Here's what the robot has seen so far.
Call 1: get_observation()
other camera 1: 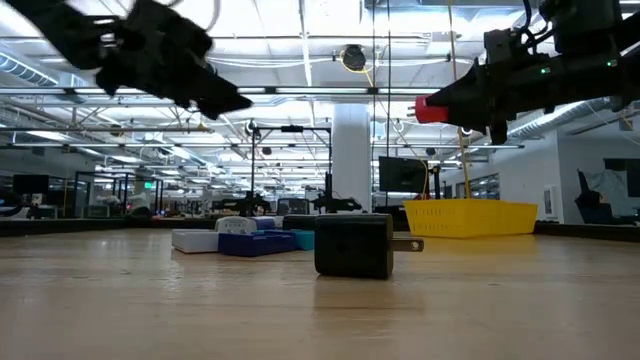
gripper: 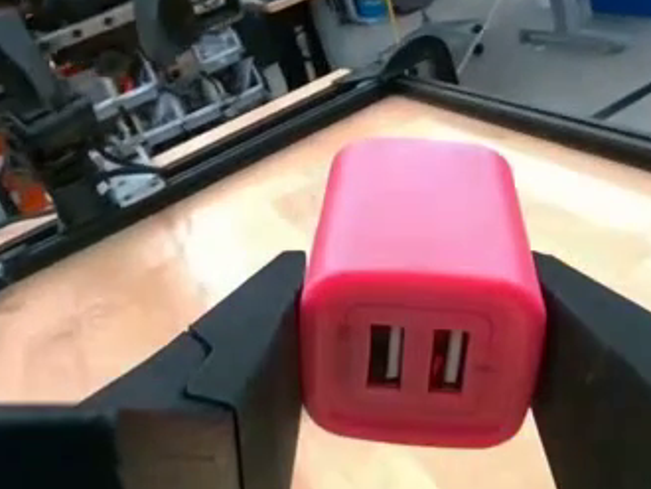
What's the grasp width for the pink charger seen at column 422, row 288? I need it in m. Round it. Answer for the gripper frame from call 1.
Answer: 0.03 m
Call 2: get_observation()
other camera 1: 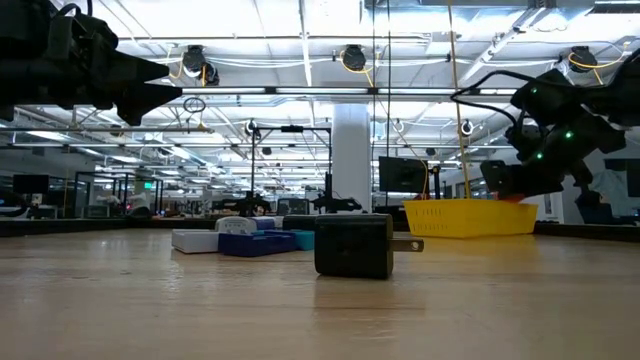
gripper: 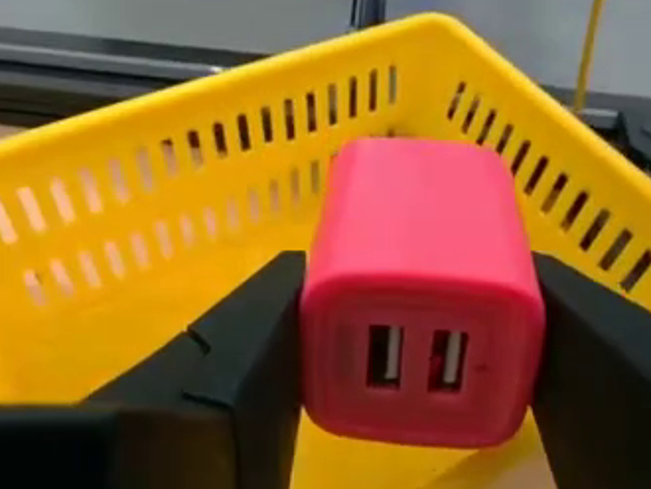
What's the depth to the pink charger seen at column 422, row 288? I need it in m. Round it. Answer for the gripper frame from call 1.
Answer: 0.08 m
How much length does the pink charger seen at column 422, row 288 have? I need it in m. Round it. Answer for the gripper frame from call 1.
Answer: 0.05 m
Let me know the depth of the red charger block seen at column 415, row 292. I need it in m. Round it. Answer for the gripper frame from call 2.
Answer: 0.08 m
